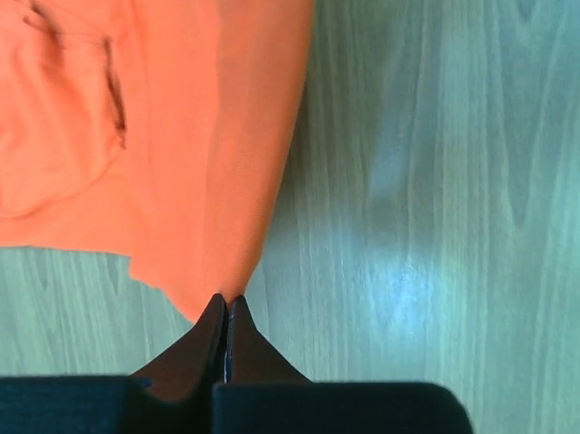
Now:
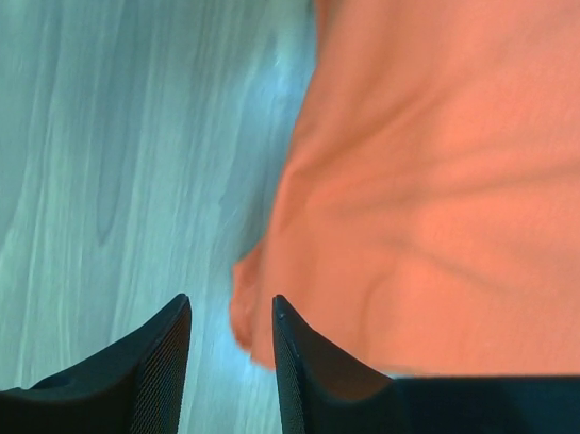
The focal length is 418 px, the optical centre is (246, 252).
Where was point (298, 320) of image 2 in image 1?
on the gripper
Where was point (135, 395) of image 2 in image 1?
on the gripper
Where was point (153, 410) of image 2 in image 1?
on the gripper
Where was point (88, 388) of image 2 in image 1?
on the gripper
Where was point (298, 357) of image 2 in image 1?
on the gripper
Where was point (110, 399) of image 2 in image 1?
on the gripper
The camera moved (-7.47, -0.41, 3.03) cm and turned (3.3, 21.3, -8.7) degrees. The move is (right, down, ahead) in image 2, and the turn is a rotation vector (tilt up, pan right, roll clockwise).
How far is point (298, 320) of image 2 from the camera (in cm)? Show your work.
In image 1: it moves with the camera, so can't triangulate
Depth by eye ≈ 11.4 cm
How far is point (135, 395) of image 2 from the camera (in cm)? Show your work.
In image 1: it moves with the camera, so can't triangulate
Depth by eye ≈ 7.9 cm
